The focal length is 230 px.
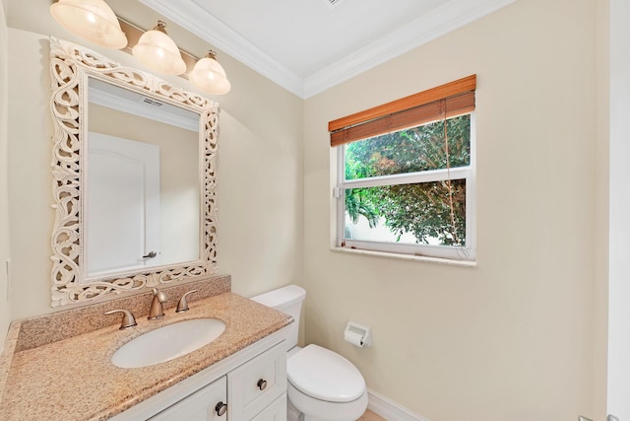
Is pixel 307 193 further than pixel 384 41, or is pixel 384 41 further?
pixel 307 193

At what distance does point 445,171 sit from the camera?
4.25ft

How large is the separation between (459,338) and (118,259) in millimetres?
1667

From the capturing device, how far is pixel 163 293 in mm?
1081

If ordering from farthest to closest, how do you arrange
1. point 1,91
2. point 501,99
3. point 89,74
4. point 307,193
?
1. point 307,193
2. point 501,99
3. point 89,74
4. point 1,91

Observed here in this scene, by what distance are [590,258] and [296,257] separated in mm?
1530

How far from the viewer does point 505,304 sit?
108cm

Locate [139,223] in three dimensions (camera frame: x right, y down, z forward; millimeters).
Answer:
(-800, 58, 1053)

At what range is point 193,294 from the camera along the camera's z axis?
3.93 feet

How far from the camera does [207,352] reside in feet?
2.47

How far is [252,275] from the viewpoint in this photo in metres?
1.49

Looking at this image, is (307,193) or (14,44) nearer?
(14,44)

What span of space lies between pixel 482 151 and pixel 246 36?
1.46m

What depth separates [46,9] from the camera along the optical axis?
846 mm

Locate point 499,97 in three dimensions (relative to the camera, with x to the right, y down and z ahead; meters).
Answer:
(0.87, -0.53, 1.09)

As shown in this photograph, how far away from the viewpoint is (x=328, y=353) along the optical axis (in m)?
1.47

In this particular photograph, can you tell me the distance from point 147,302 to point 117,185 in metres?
0.53

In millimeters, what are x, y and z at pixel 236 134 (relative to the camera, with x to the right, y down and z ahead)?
(-476, -461, 1406)

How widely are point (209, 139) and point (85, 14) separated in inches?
23.1

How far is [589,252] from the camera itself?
91cm

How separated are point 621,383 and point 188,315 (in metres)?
1.53

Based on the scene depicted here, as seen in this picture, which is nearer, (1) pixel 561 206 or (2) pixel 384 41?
(1) pixel 561 206

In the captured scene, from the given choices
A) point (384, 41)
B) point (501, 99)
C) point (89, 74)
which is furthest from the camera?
point (384, 41)
